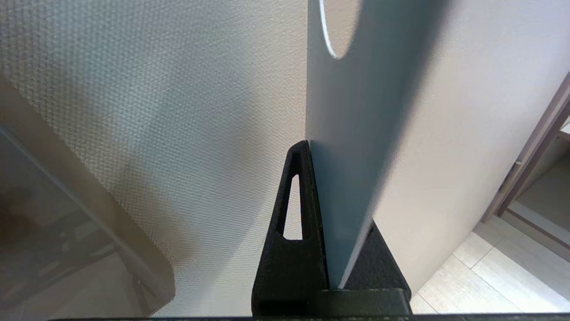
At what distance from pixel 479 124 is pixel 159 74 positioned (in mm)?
509

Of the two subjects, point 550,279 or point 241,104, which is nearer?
point 241,104

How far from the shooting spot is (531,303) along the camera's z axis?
82.4cm

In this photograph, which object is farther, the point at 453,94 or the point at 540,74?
the point at 540,74

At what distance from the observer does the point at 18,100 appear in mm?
121

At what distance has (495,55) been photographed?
0.38m

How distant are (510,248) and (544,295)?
0.15m

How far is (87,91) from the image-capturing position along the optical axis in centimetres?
13.5

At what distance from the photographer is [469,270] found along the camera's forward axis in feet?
2.98

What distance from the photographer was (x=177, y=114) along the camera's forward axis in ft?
0.56

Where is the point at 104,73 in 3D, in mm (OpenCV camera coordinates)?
(-86, -43, 136)

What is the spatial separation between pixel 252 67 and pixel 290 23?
0.04m

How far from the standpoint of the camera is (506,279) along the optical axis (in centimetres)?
87.4

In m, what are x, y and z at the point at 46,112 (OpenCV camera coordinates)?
(-0.109, -0.024, 0.130)

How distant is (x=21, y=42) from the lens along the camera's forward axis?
0.11 metres

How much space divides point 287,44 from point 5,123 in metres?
0.15

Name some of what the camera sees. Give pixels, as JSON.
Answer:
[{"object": "sign", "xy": [356, 134]}]

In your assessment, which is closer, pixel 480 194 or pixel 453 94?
pixel 453 94
